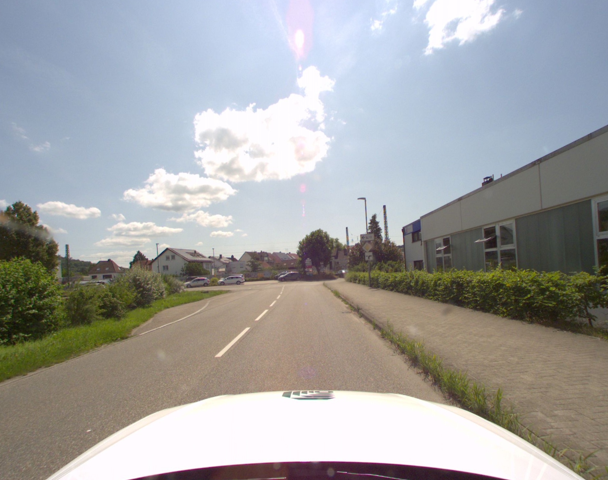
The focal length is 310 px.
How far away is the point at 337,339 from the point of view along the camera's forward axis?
22.9 feet

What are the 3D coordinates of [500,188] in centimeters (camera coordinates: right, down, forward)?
(728, -185, 1182)

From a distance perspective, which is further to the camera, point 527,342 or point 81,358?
point 81,358

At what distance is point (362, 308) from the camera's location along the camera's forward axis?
10.9m

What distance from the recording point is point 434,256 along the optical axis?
18.6 metres

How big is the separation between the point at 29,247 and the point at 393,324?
42.5 metres

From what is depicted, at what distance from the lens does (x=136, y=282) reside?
1972 cm

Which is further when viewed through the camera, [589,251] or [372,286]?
[372,286]

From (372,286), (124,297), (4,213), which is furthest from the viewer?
(4,213)

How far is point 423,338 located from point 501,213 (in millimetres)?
8200

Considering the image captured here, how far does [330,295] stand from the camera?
63.2 ft

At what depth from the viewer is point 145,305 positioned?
21618mm

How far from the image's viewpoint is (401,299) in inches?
500

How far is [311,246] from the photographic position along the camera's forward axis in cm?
5535

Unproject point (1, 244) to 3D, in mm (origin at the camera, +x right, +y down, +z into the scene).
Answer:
(-32282, 520, 33415)

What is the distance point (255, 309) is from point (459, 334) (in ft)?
31.4

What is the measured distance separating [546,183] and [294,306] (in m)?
10.1

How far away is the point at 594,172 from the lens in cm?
800

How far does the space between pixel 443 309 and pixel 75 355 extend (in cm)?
971

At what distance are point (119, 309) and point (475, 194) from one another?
54.7 ft

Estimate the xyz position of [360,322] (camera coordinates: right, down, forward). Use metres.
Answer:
(1.63, 2.39, 8.87)

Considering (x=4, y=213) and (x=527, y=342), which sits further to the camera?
(x=4, y=213)

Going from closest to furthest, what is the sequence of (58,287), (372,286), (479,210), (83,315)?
(58,287)
(83,315)
(479,210)
(372,286)
